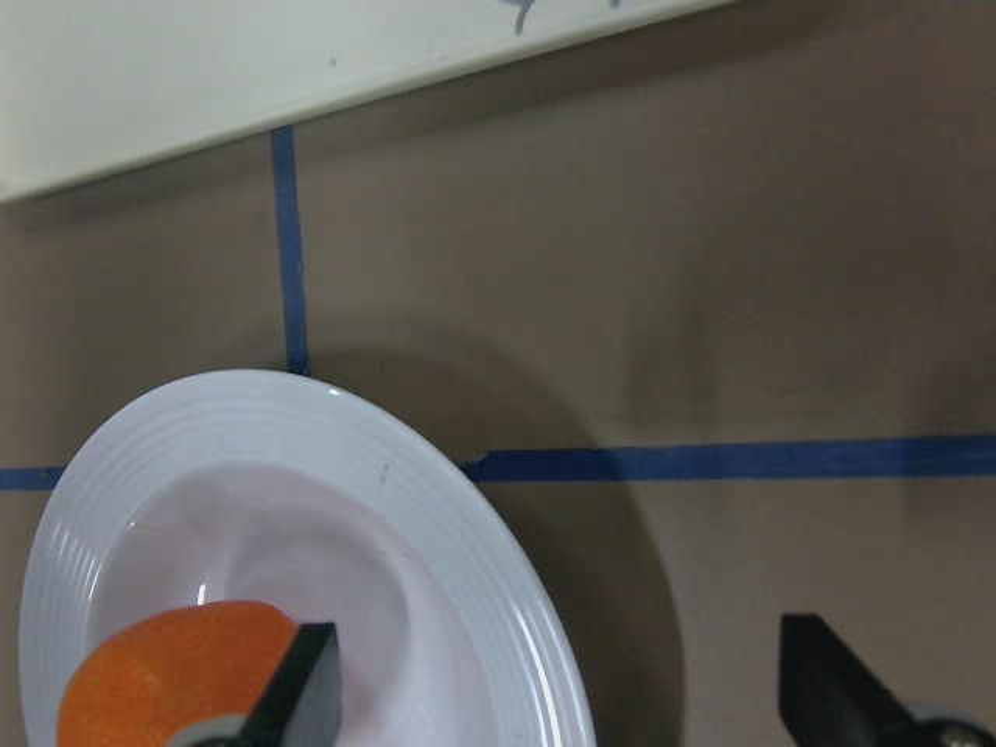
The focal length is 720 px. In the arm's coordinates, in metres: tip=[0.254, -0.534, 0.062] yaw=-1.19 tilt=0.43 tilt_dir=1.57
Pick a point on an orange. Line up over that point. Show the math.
Orange: at (189, 665)
Where the gripper would land: (618, 576)
Error right in the image ≈ -0.112 m
Error up in the image ≈ -0.021 m
Image right, in the arm's axes = (cos(yaw), sin(yaw)) = (cos(-1.19), sin(-1.19)) = (0.372, -0.928)
Image up, in the arm's axes = (-sin(yaw), cos(yaw)) = (0.928, 0.372)
Move = error right × image right + error up × image up = -0.112 × (0.372, -0.928) + (-0.021) × (0.928, 0.372) = (-0.061, 0.096) m
New position = tip + move = (0.254, -0.534) + (-0.061, 0.096) = (0.193, -0.438) m
Length of the move = √((-0.061)² + 0.096²) = 0.114 m
Lined up already (within 0.02 m)? 0.114 ≥ 0.02, so no
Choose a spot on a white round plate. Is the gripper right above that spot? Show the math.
White round plate: at (268, 486)
Where the gripper would land: (618, 576)
Error right in the image ≈ -0.110 m
Error up in the image ≈ 0.026 m
Image right, in the arm's axes = (cos(yaw), sin(yaw)) = (cos(-1.19), sin(-1.19)) = (0.372, -0.928)
Image up, in the arm's axes = (-sin(yaw), cos(yaw)) = (0.928, 0.372)
Move = error right × image right + error up × image up = -0.110 × (0.372, -0.928) + 0.026 × (0.928, 0.372) = (-0.017, 0.112) m
New position = tip + move = (0.254, -0.534) + (-0.017, 0.112) = (0.237, -0.422) m
Length of the move = √((-0.017)² + 0.112²) = 0.113 m
Lined up (within 0.02 m)? 0.113 ≥ 0.02, so no
